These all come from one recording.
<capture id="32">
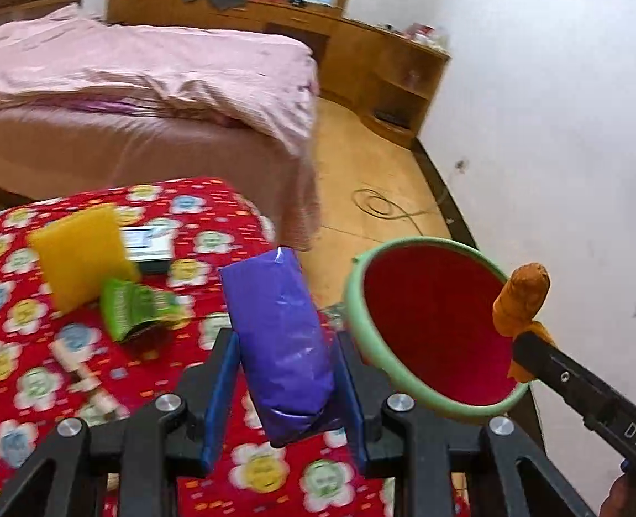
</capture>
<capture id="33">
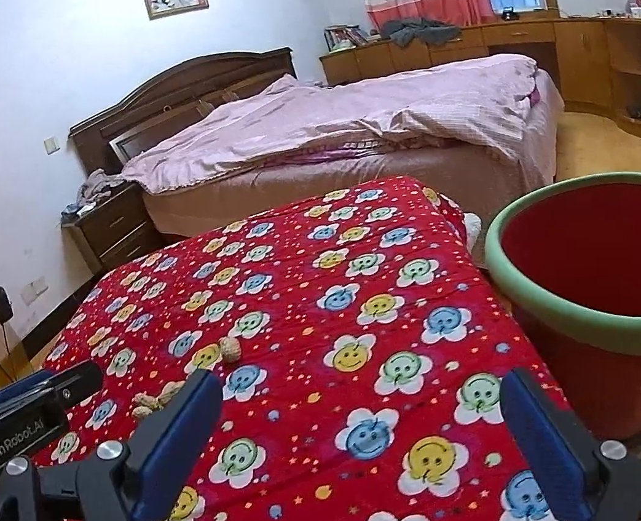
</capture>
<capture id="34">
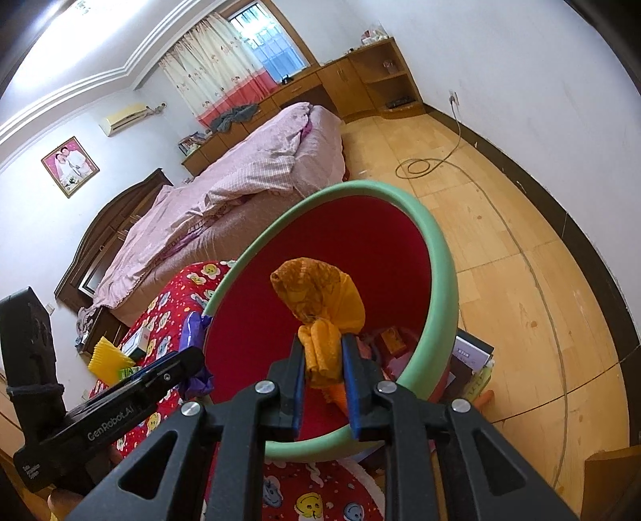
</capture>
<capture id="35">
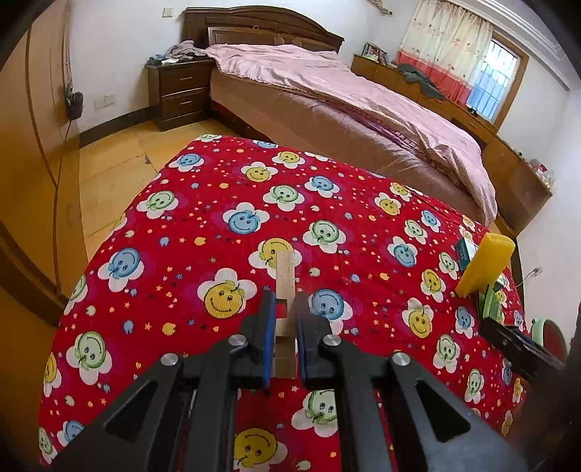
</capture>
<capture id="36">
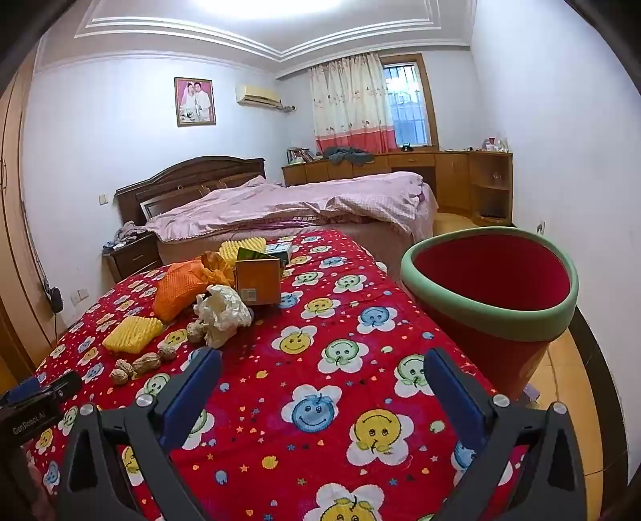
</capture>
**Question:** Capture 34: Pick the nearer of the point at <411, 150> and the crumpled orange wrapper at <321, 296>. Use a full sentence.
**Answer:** Checking the point at <411, 150> against the crumpled orange wrapper at <321, 296>, the one with less depth is the crumpled orange wrapper at <321, 296>.

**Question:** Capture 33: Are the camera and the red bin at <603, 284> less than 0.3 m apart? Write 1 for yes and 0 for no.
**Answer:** 0

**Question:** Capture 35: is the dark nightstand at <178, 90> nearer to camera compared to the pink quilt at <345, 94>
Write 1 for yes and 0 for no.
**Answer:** 0

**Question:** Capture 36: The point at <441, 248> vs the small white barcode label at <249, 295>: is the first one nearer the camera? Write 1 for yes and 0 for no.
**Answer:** 0

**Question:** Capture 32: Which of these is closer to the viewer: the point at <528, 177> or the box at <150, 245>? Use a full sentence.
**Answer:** Measured from the camera, the closer of the point at <528, 177> and the box at <150, 245> is the box at <150, 245>.

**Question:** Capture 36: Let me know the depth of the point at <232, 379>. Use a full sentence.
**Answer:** Relative to the camera, the point at <232, 379> sits at a depth of 0.169 m.

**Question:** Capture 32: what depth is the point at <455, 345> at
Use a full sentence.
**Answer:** Seen from the camera, the point at <455, 345> lies at a depth of 0.477 m.

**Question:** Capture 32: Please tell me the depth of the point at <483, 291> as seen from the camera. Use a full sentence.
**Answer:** From where the picture was taken, the point at <483, 291> is about 0.425 m away.

